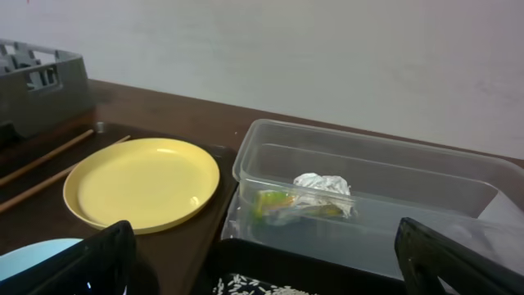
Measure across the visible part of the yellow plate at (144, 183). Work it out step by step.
Real span: about 18.1 cm
Opposite edges: (64, 186), (217, 186)
Span in the image = 217 - 64 = 153 px
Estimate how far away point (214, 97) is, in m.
0.64
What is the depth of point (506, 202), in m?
0.30
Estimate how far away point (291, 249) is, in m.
0.28
